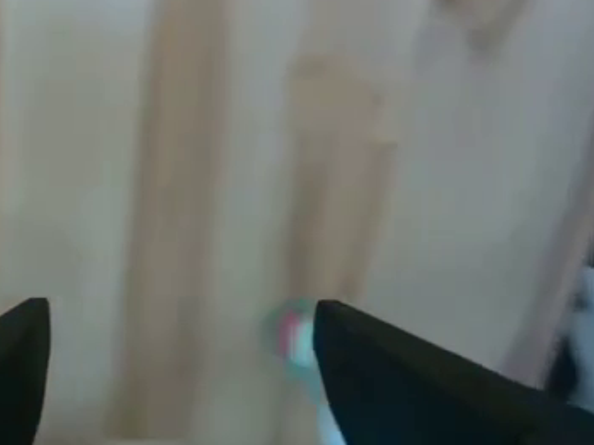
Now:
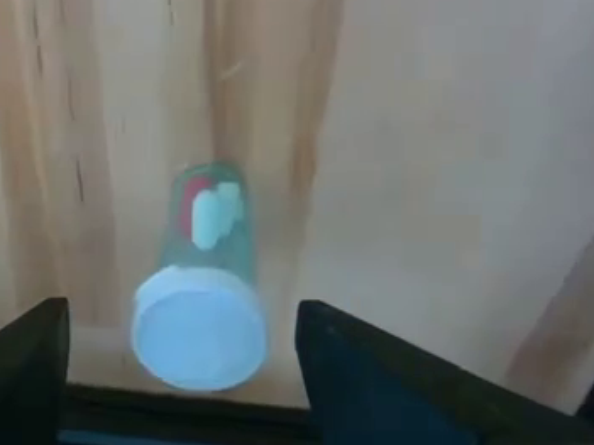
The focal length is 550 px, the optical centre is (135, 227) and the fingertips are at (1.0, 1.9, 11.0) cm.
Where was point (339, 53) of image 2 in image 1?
[379, 222]
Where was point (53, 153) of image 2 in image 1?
[163, 292]
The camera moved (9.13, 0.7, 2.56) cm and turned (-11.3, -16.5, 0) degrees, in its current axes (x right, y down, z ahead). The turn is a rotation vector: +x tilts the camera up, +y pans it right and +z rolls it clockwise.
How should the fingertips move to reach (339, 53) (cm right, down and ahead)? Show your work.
Match in image 1: (379, 222)
Lens distortion: small
Corrected for the turn = (379, 222) rotated by (11.3, 16.5, 0) degrees = (614, 99)
Parallax in x = 614 - 339 = 275 px
Pixels from centre = 614 - 135 = 479 px
Depth = (focal length * move right - pixels from centre * move ahead) / parallax = (550 * 9.13 - 479 * 2.56) / 275 = (5021.5 - 1226.24) / 275 = 3795.26 / 275 = 13.8 cm
Right of the camera = (x - centre x) * depth / focal length = (339 - 135) * 13.8 / 550 = 5.1 cm
Down from the camera = (y - centre y) * depth / focal length = (53 - 227) * 13.8 / 550 = -4.4 cm
Offset = (right, down, depth) - fingertips = (5.1, -4.4, 13.8) - (1.0, 1.9, 11.0) = (4.1, -6.3, 2.8) cm
Is that point where the fingertips would close? no
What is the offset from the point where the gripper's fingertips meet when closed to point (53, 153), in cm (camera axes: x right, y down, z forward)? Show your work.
Match in image 1: (163, 292)
Lens distortion: small
Corrected for the turn = (163, 292) rotated by (11.3, 16.5, 0) degrees = (329, 183)
Parallax in x = 329 - 53 = 276 px
Pixels from centre = 329 - 135 = 194 px
Depth = (focal length * move right - pixels from centre * move ahead) / parallax = (550 * 9.13 - 194 * 2.56) / 276 = (5021.5 - 496.64) / 276 = 4524.86 / 276 = 16.4 cm
Right of the camera = (x - centre x) * depth / focal length = (53 - 135) * 16.4 / 550 = -2.4 cm
Down from the camera = (y - centre y) * depth / focal length = (153 - 227) * 16.4 / 550 = -2.2 cm
Offset = (right, down, depth) - fingertips = (-2.4, -2.2, 16.4) - (1.0, 1.9, 11.0) = (-3.4, -4.1, 5.4) cm
Is that point where the fingertips would close? no
